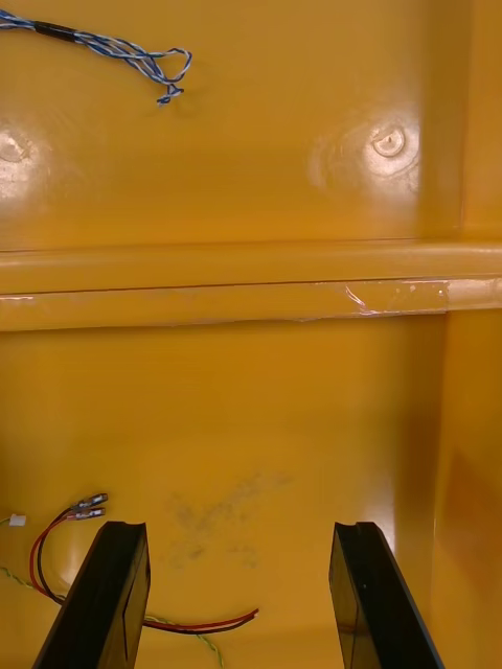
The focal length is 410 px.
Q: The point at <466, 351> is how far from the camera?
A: 25.1cm
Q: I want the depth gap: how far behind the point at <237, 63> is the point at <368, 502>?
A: 5.3cm
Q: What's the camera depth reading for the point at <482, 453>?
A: 24.1cm
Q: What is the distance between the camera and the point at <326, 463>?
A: 26.8cm
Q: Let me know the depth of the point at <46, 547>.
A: 25.8cm
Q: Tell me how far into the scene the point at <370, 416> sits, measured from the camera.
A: 26.6cm
